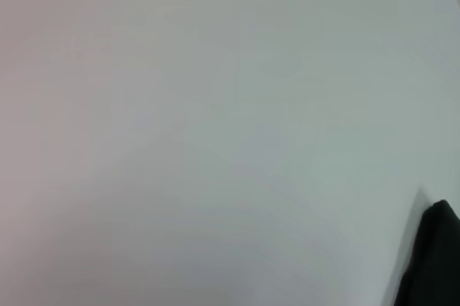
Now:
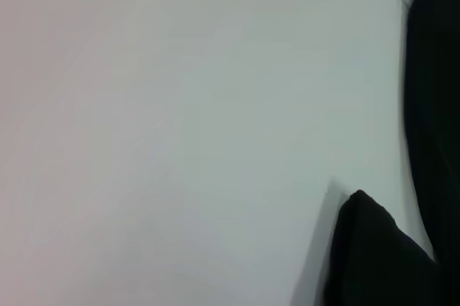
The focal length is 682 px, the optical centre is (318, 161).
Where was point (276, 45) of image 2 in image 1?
[395, 61]
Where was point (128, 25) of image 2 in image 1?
[304, 11]
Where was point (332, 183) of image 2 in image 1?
[421, 189]
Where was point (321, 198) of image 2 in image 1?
[412, 199]
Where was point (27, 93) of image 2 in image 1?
[241, 43]
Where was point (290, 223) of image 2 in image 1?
[390, 211]
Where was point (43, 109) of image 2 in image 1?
[249, 59]
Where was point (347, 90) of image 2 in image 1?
[437, 115]
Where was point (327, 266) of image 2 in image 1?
[411, 256]
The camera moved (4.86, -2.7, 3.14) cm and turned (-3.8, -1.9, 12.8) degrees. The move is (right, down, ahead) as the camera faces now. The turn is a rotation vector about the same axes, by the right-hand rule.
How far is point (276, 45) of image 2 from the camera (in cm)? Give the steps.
Same point in image 1: (395, 61)
Lens distortion: small
With the camera's turn undone = (395, 61) rotated by (3.8, 1.9, -12.8) degrees = (389, -3)
Disparity in x = 389 − 276 = 113 px
Pixels from centre = 389 − 318 = 71 px
Depth = (focal length × move right − pixels from centre × move ahead) ÷ disparity = (682 × 4.86 − 71 × 3.14) ÷ 113 = (3314.52 − 222.94) ÷ 113 = 3091.58 ÷ 113 = 27.4 cm
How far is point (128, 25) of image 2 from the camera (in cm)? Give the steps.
Same point in image 1: (304, 11)
Lens distortion: small
With the camera's turn undone = (304, 11) rotated by (3.8, 1.9, -12.8) degrees = (288, -32)
Disparity in x = 288 − 128 = 160 px
Pixels from centre = 288 − 318 = -30 px
Depth = (focal length × move right − pixels from centre × move ahead) ÷ disparity = (682 × 4.86 − (-30) × 3.14) ÷ 160 = (3314.52 − (-94.2)) ÷ 160 = 3408.72 ÷ 160 = 21.3 cm
